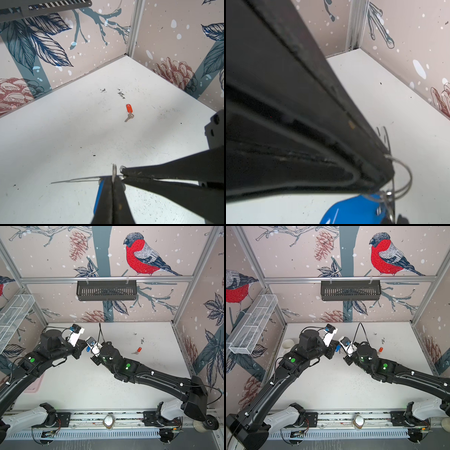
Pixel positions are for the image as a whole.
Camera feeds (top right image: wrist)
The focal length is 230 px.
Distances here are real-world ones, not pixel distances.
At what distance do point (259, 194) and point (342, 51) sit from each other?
2.648 ft

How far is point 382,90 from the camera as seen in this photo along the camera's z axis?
0.652 m

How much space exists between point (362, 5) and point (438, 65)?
31.8cm

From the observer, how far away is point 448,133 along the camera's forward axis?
1.827 feet

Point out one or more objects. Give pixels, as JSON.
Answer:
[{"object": "wire keyring", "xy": [409, 179]}]

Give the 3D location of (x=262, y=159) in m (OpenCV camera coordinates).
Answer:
(-0.023, 0.014, 0.085)

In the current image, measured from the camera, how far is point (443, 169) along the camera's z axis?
1.590ft

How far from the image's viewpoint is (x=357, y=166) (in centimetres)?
7.8

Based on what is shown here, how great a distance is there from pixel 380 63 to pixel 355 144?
2.468 ft

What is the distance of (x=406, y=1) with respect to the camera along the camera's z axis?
62.2 cm

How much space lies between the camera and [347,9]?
0.754m

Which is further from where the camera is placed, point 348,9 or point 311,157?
point 348,9

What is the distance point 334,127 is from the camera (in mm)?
65

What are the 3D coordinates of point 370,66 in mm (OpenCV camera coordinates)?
(108, -137, 728)

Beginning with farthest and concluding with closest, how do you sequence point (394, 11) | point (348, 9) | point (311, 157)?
point (348, 9) → point (394, 11) → point (311, 157)

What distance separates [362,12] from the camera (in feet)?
2.496

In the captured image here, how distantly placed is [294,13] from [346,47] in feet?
2.627
